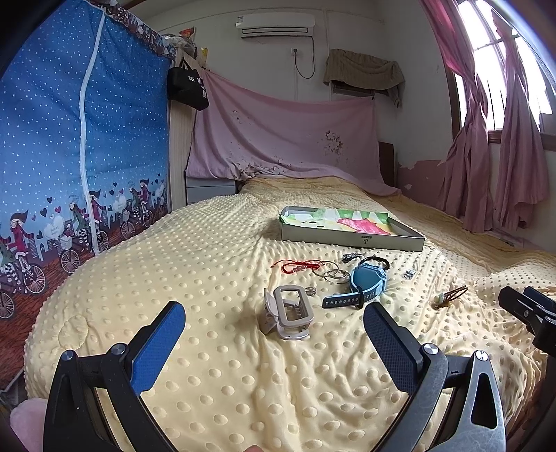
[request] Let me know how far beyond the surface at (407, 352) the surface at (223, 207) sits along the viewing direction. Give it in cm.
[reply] 65.9
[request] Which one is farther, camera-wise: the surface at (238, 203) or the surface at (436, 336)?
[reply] surface at (238, 203)
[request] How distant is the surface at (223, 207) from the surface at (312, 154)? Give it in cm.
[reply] 137.1
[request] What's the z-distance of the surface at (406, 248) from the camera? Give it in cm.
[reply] 42.2
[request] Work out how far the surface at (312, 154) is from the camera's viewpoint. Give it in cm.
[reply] 179.8
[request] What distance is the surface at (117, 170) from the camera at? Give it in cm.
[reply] 74.7
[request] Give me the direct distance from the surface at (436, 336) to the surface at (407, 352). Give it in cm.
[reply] 19.0
